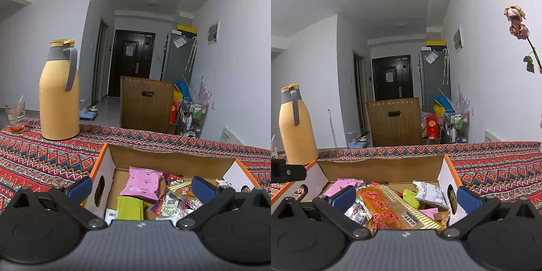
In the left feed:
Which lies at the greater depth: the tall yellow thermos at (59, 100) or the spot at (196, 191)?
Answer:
I'd go with the tall yellow thermos at (59, 100).
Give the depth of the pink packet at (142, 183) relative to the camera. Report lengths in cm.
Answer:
Somewhere near 30 cm.
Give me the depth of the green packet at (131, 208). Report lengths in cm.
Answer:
Depth: 22 cm.
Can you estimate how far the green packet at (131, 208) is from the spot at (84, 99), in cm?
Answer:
305 cm
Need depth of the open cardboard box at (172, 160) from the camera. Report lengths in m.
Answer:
0.35 m from the camera.
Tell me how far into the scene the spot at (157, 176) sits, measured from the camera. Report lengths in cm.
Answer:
I'd estimate 32 cm.
